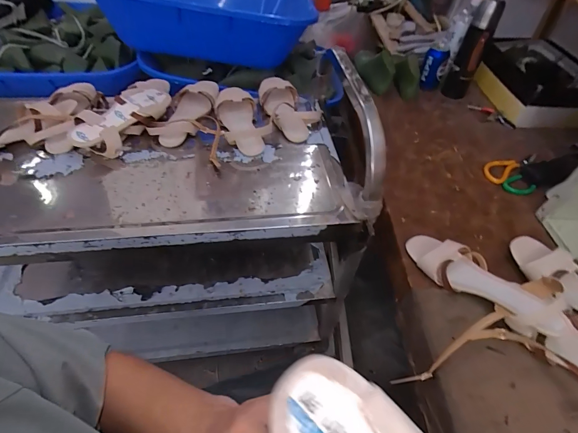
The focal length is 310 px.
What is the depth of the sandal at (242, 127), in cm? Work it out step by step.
Edges: (218, 94), (264, 150)
Real size: about 16.3 cm
Apparent size = sqrt((264 - 218)^2 + (150 - 94)^2) = 72 px
Distance = focal length * real size / apparent size = 310 * 16.3 / 72 = 70.2 cm
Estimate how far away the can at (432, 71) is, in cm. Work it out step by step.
Edges: (439, 48), (425, 90)
Real size: about 13.2 cm
Apparent size = sqrt((439 - 425)^2 + (90 - 48)^2) = 44 px
Distance = focal length * real size / apparent size = 310 * 13.2 / 44 = 93.0 cm
